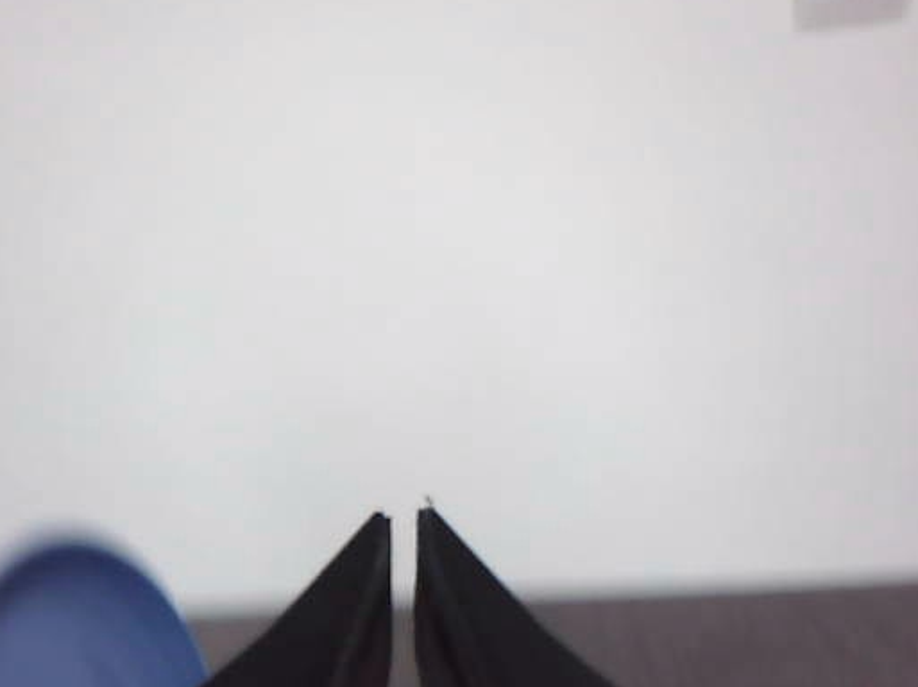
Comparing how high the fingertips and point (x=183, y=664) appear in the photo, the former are higher.
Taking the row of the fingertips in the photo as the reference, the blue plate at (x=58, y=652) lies below it.
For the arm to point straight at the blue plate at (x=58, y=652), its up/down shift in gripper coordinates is 20 cm down.
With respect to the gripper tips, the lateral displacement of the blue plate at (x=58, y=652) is 16 cm left.
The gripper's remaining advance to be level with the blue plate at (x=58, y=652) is 20 cm.
